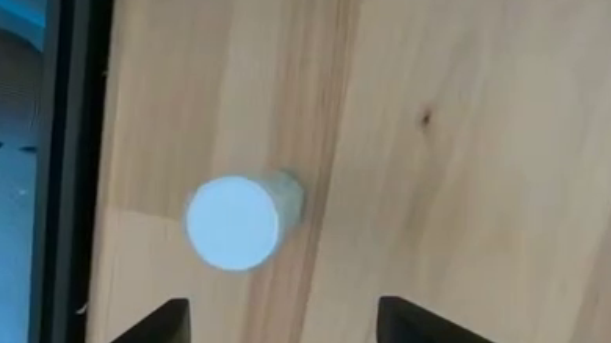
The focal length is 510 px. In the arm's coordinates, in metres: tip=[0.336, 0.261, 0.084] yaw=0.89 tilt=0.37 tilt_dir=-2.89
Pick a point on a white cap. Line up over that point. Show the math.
White cap: pixel (235, 220)
Where the gripper would land: (344, 246)
Offset right in the picture ≈ -0.022 m
Offset up in the picture ≈ 0.017 m
Picture right, in the arm's axes = (cos(yaw), sin(yaw)) = (cos(0.89), sin(0.89)) = (0.629, 0.777)
Picture up, in the arm's axes = (-sin(yaw), cos(yaw)) = (-0.777, 0.629)
Move = offset right × picture right + offset up × picture up = -0.022 × (0.629, 0.777) + 0.017 × (-0.777, 0.629) = (-0.027, -0.006) m
Goal = tip + move = (0.336, 0.261) + (-0.027, -0.006) = (0.309, 0.255) m
Length of the move = √((-0.027)² + (-0.006)²) = 0.028 m
Lined up already (within 0.02 m)? 0.028 ≥ 0.02, so no
